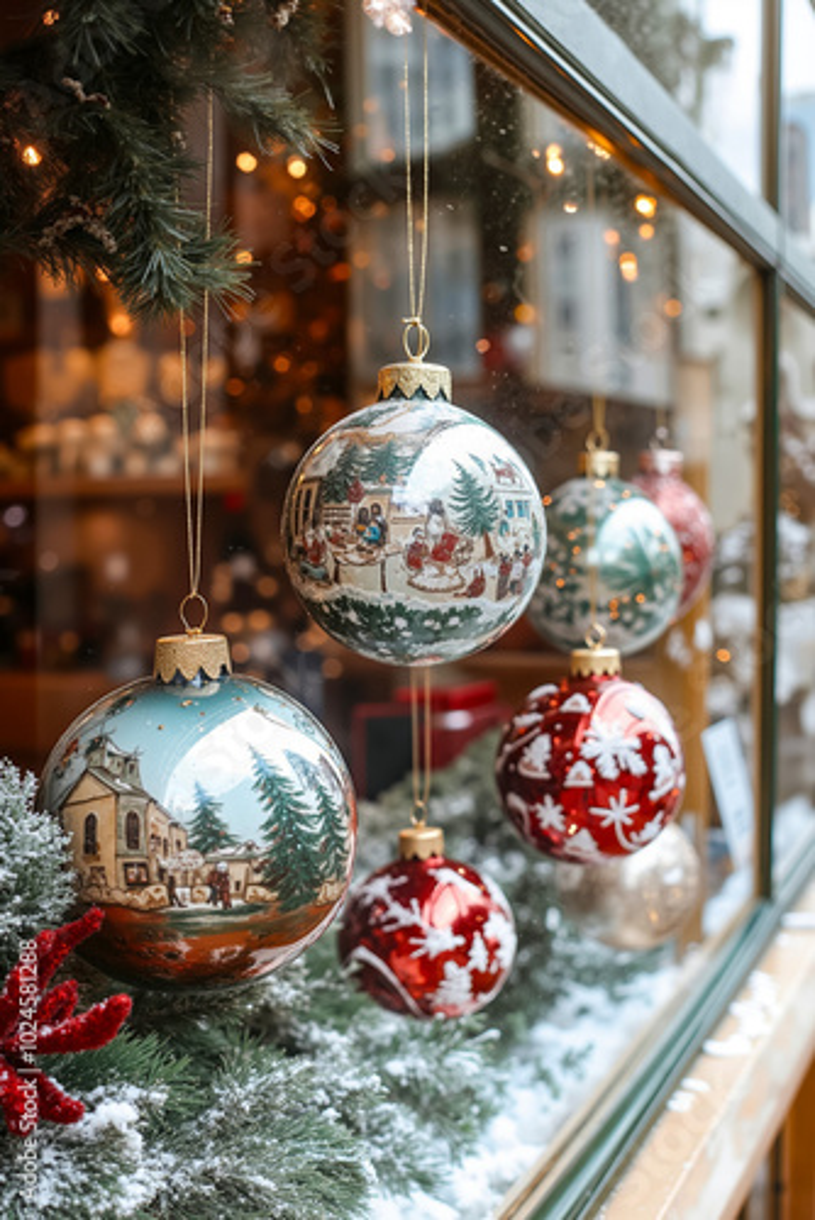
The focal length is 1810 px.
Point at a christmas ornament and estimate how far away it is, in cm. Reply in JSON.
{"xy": [203, 821], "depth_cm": 57.1}
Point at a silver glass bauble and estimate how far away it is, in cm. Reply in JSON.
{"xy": [413, 525], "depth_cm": 61.5}
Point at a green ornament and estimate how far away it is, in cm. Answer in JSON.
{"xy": [616, 564], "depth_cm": 80.4}
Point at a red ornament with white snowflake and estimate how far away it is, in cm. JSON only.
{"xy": [591, 764], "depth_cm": 73.9}
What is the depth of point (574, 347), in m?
1.17
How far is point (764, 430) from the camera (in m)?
1.17
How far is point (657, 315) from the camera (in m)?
1.15
